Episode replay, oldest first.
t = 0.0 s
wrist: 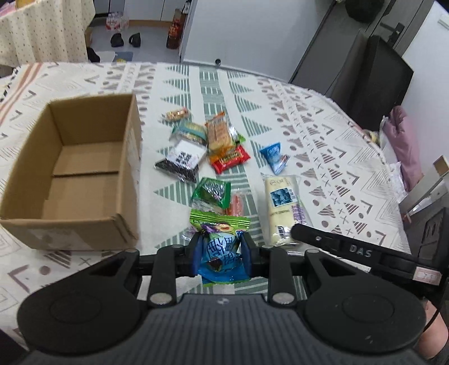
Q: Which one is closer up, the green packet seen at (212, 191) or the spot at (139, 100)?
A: green packet seen at (212, 191)
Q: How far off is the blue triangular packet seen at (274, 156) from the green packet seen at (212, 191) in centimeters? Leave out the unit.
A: 16
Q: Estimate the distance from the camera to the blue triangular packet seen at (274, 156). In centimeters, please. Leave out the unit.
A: 39
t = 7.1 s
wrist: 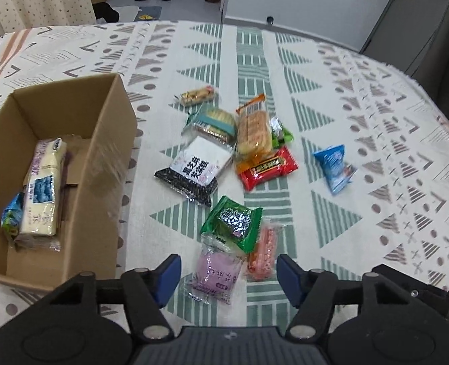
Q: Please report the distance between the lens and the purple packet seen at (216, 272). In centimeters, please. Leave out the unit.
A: 22
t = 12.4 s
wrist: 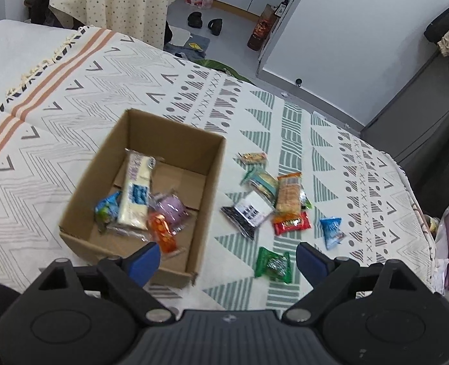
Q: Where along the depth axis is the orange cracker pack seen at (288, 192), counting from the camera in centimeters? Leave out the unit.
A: 42
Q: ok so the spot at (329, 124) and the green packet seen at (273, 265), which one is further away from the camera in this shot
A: spot at (329, 124)
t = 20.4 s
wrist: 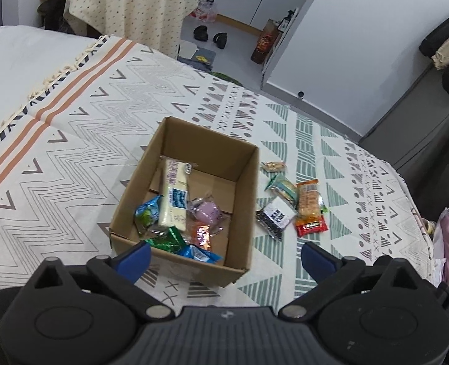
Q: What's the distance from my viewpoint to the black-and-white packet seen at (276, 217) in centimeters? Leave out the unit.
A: 39
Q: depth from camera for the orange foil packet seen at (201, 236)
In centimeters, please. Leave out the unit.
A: 31
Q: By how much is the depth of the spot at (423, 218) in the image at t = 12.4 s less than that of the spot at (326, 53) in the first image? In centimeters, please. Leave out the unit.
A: 61
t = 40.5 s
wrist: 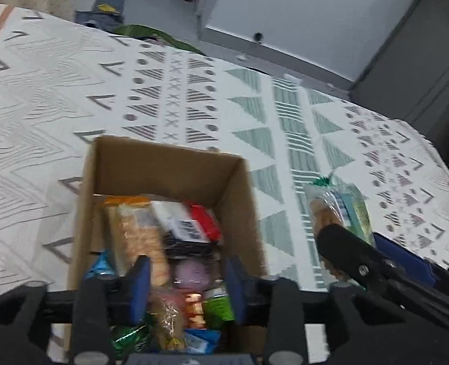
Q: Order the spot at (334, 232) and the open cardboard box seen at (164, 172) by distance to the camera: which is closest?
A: spot at (334, 232)
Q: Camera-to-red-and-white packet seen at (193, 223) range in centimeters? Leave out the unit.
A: 35
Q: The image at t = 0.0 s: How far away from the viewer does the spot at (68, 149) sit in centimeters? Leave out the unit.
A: 29
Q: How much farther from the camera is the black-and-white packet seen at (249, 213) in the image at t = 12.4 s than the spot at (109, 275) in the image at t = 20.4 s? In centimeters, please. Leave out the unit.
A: 30
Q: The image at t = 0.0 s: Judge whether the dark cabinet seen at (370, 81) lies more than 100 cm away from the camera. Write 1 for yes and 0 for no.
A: 0
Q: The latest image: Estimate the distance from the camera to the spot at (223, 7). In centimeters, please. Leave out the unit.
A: 143
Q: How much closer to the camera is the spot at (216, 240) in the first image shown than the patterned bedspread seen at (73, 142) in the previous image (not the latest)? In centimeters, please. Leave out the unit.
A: 23
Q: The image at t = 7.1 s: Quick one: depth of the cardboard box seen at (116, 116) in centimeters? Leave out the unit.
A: 21
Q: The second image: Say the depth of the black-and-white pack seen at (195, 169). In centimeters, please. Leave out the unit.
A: 26
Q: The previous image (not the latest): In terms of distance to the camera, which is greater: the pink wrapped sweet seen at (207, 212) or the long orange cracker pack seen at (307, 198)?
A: long orange cracker pack
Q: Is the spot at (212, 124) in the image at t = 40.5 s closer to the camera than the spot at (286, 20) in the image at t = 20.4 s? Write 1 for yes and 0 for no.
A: 1
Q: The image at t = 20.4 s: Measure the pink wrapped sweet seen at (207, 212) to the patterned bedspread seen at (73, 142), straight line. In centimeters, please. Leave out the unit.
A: 29
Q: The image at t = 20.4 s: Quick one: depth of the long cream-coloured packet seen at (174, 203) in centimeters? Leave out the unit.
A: 33
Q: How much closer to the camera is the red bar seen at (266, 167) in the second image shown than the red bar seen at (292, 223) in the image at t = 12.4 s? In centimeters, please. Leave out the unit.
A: 12
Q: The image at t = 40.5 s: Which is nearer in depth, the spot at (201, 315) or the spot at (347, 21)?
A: spot at (201, 315)
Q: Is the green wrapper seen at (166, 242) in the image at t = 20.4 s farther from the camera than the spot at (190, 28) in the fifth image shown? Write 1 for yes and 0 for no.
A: 0
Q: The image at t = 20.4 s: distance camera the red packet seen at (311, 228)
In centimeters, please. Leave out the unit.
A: 42
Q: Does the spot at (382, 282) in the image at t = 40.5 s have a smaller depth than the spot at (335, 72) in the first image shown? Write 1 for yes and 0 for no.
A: 1
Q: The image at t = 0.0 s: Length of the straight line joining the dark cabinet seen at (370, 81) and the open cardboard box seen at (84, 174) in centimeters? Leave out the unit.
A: 90
